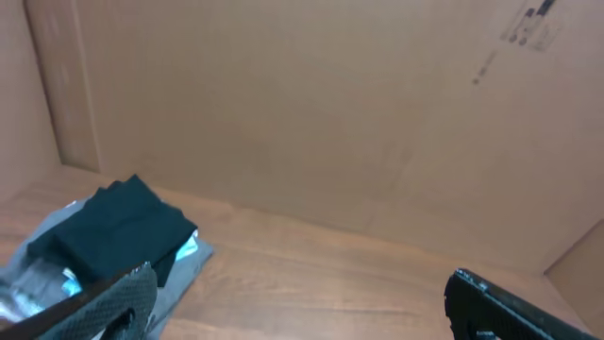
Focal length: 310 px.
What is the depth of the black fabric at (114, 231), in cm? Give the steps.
True span ~ 21.1 cm
Endpoints: (85, 284), (142, 182)
Apparent span = sqrt((142 - 85)**2 + (284 - 182)**2) = 117 px
Depth = focal length * true span / apparent span = 310 * 21.1 / 117 = 55.9 cm
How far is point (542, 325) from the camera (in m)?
0.061
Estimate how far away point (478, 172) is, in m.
0.839
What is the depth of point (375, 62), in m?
0.673
